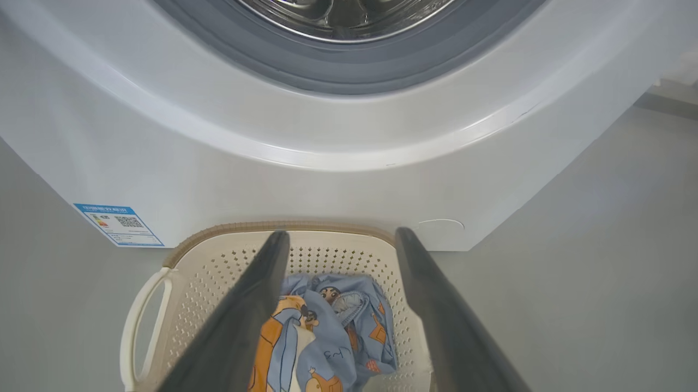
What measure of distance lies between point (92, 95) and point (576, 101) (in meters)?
0.40

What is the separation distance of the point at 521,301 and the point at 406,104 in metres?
0.43

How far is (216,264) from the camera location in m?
0.35

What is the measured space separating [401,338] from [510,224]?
38.6cm

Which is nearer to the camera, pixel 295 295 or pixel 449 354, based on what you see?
pixel 449 354

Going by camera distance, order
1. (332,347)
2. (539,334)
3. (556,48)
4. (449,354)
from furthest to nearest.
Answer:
(539,334) → (332,347) → (556,48) → (449,354)

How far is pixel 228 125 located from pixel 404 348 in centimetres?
31.5

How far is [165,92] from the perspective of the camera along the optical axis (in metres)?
0.22

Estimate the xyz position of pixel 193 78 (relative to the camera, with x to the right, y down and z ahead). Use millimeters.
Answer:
(-124, -90, 215)

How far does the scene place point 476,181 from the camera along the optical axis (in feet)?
1.02

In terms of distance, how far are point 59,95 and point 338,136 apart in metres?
0.23

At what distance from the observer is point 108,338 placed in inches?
13.28

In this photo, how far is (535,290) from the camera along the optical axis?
48.2 cm

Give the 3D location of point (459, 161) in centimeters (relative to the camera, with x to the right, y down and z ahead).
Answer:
(11.9, -2.8, 28.2)

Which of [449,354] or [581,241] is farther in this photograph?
[581,241]

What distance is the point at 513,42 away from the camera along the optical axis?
0.675ft

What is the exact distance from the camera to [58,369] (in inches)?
12.08

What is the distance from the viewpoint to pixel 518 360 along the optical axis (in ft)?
1.31

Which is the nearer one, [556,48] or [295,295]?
[556,48]

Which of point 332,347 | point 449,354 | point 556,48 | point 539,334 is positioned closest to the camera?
point 449,354

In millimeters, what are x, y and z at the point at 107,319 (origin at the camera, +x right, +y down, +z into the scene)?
(-323, 178, 349)

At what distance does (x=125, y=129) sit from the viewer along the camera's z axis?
0.23m

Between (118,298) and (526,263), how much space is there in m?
0.69
